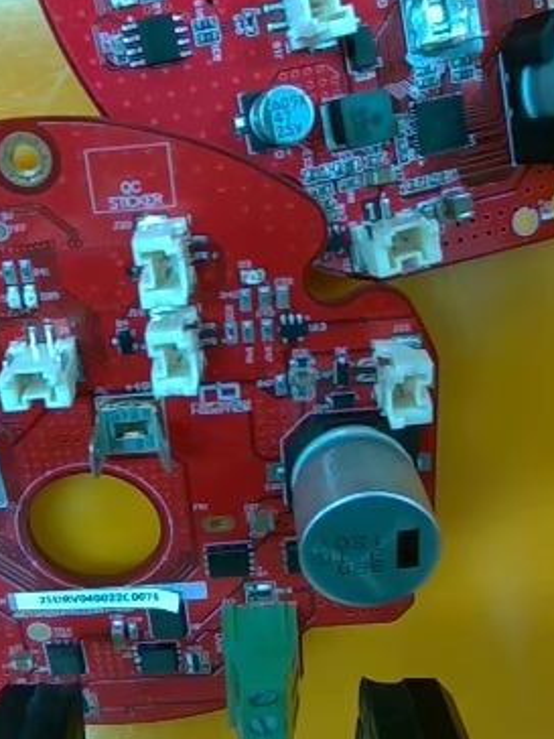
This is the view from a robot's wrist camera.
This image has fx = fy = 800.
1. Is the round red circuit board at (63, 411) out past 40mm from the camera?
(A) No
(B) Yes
(B) Yes
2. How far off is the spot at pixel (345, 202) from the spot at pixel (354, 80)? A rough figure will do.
14mm
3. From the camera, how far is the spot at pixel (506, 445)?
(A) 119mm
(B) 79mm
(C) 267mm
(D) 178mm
(A) 119mm
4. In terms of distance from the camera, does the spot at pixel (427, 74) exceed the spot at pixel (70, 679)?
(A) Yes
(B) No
(B) No
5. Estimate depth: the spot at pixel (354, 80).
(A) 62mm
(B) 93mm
(B) 93mm
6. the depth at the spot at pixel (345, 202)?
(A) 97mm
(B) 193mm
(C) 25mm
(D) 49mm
(A) 97mm
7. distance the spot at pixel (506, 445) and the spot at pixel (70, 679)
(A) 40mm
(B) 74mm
(B) 74mm
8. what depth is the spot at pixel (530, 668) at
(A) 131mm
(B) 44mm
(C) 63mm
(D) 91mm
(A) 131mm
